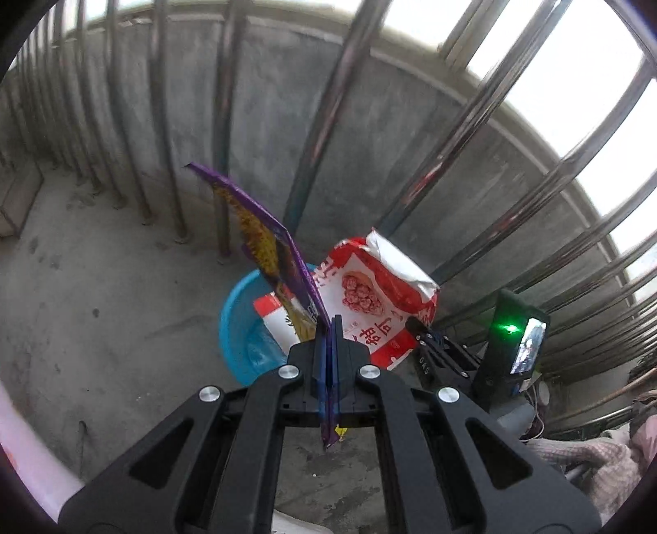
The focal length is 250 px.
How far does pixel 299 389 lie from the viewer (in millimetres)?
73

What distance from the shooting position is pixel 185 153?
1.772 feet

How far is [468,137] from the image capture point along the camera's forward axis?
0.228 m

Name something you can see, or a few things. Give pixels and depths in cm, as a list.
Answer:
- blue plastic basin [242,333]: 44.2 cm

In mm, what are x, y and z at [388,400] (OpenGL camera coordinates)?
(16, -39, -61)

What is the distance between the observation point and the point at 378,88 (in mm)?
322

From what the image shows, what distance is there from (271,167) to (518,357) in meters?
0.543

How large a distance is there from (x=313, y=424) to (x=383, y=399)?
23 millimetres

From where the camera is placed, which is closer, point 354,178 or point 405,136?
point 405,136

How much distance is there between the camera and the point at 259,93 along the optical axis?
0.367m

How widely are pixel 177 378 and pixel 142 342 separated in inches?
4.89

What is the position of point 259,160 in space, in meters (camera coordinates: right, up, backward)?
(-0.153, 0.223, -0.509)

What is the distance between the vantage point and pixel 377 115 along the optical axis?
36.4cm

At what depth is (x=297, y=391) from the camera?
0.072m

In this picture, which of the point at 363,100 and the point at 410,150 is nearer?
the point at 363,100

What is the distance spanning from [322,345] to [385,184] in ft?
1.441

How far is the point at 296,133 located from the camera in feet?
1.431

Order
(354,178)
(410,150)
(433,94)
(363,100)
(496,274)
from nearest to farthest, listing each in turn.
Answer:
1. (433,94)
2. (363,100)
3. (410,150)
4. (354,178)
5. (496,274)
